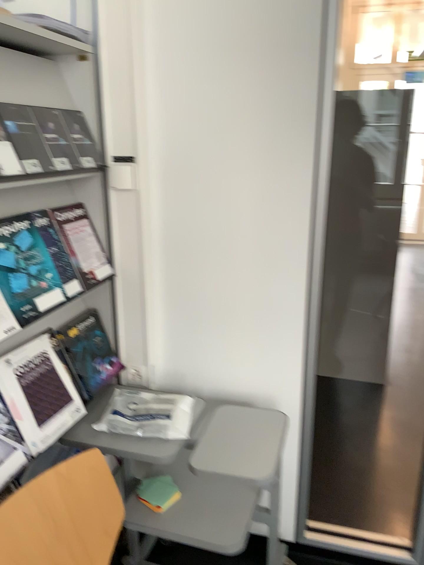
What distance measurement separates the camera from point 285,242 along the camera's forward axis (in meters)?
1.55

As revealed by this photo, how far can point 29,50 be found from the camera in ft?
4.33

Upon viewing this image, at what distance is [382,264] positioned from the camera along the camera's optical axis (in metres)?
3.03

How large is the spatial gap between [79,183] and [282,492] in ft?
4.39

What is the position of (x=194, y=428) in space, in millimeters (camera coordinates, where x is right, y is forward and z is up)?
(-53, 1493, -484)

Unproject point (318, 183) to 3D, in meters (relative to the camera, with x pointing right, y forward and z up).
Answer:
(0.33, 1.47, 0.29)

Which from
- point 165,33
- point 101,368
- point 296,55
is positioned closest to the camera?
point 296,55

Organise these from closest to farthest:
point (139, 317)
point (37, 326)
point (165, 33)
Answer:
point (37, 326)
point (165, 33)
point (139, 317)

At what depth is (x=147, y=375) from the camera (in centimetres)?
183

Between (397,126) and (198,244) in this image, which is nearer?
(198,244)

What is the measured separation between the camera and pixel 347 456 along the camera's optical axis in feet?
8.20

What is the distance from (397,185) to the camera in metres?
2.87

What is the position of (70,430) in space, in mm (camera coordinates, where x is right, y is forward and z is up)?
(-441, 1473, -485)

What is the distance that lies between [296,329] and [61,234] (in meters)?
0.83

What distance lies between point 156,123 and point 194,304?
642mm

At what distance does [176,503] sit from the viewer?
4.86 ft

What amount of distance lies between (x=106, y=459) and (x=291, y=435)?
69 cm

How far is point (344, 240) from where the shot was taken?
3041 mm

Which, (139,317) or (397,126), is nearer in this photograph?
(139,317)

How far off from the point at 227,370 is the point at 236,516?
0.50 m

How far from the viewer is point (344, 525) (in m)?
2.01

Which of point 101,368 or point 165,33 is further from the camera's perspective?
point 101,368

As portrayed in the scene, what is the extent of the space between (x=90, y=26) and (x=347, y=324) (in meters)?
2.41
